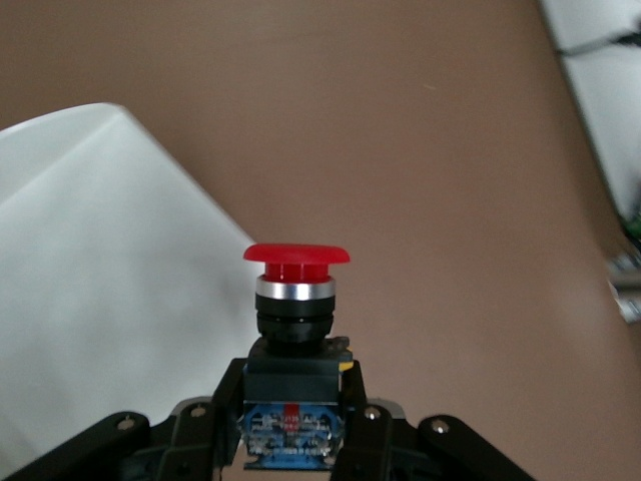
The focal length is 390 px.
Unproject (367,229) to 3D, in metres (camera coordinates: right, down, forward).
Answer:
(0.054, -0.015, 0.475)

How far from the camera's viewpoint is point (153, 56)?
477 millimetres

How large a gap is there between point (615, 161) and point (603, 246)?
4.69 inches

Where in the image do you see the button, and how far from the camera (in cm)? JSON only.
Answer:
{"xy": [295, 302], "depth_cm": 13.4}

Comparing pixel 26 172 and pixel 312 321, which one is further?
pixel 26 172

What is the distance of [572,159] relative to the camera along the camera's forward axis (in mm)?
515

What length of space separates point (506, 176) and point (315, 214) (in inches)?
10.01

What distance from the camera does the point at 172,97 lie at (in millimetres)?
473

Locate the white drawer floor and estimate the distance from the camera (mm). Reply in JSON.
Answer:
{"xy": [101, 282], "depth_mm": 300}

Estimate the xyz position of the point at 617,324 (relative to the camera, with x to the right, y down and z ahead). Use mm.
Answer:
(375, 105, 489)

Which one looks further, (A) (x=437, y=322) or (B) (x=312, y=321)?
(A) (x=437, y=322)

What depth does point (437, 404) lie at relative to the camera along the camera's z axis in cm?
45.4

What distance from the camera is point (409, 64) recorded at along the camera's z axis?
20.09 inches

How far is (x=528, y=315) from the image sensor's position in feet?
1.57

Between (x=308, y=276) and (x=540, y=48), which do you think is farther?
(x=540, y=48)

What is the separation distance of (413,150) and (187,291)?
12.98 inches

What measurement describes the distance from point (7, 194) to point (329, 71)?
370 mm

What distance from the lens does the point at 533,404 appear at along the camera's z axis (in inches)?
18.30

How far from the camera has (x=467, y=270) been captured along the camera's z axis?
480 millimetres
